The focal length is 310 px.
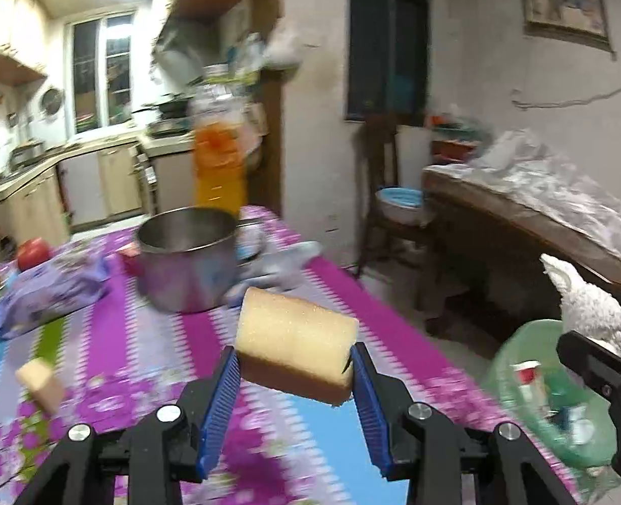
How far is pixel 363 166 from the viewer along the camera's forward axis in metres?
1.724

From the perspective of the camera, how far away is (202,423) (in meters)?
0.069

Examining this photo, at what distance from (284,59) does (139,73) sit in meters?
2.445

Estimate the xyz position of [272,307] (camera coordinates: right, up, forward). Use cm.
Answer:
(-1.6, -2.3, 12.5)

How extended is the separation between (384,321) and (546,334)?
275 mm

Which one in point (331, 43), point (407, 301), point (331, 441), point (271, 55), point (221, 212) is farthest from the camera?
point (407, 301)

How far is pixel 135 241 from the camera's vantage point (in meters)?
0.324

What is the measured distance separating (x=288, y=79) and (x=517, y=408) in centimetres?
143.4

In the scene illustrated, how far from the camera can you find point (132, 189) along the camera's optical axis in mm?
2548

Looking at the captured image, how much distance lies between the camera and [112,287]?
382 millimetres

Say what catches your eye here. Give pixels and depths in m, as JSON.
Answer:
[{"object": "steel pot", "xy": [187, 264], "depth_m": 0.323}, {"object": "red apple", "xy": [33, 254], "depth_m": 0.355}, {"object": "translucent green plastic bin", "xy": [540, 350], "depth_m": 0.364}, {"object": "orange drink bottle", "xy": [220, 158], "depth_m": 0.464}, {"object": "purple snack packet", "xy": [51, 294], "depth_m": 0.292}, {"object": "floral purple-and-blue tabletop", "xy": [152, 330], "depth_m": 0.316}]

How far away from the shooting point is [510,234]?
0.686 metres

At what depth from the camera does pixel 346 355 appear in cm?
11.5

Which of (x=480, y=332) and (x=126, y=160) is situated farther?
(x=126, y=160)

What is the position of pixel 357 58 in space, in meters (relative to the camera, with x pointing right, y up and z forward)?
(0.271, 1.073, 1.452)

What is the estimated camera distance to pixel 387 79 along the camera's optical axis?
65.49 inches

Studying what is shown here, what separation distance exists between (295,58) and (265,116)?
1.051ft

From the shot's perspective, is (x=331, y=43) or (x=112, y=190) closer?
(x=331, y=43)
